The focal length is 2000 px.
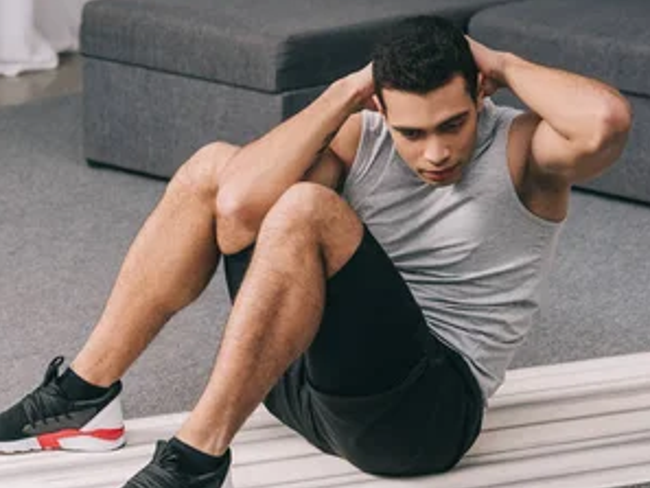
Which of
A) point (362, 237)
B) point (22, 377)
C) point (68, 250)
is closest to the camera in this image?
point (362, 237)

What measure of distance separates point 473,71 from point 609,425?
2.55 feet

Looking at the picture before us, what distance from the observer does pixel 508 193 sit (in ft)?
9.82

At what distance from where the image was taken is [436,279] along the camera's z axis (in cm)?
306

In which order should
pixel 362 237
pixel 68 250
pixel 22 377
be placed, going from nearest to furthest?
pixel 362 237
pixel 22 377
pixel 68 250

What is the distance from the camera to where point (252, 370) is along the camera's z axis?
112 inches

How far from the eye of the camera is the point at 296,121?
3055 millimetres

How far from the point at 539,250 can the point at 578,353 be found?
717mm

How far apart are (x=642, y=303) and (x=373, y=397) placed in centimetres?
122

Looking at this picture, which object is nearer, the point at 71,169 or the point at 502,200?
the point at 502,200

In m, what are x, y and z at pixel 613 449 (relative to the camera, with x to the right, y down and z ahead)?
(0.47, 0.33, 3.25)

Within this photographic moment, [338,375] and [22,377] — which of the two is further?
[22,377]

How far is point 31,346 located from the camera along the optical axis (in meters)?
3.72

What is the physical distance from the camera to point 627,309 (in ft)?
13.0

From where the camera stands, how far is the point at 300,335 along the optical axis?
111 inches

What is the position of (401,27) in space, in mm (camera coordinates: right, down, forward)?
(111, -313, 2883)

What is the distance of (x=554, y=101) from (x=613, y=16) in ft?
5.89

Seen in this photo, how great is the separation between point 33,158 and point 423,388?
228 centimetres

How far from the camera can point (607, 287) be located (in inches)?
160

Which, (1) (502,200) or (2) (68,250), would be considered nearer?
(1) (502,200)

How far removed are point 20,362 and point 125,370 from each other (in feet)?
1.21

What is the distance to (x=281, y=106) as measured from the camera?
15.0 ft

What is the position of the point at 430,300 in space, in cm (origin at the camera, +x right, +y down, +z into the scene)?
(16, 9, 307)
